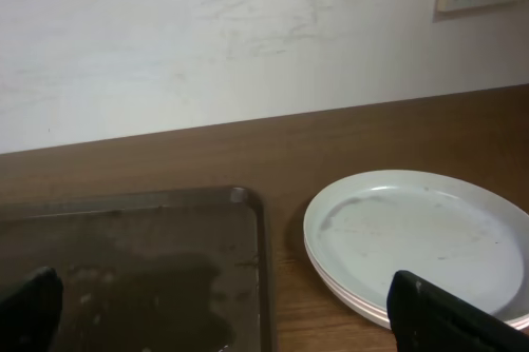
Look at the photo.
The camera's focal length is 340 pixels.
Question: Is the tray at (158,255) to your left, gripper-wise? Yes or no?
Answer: yes

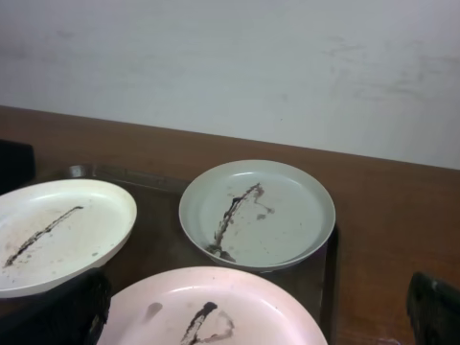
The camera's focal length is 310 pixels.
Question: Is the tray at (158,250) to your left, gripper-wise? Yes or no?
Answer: yes

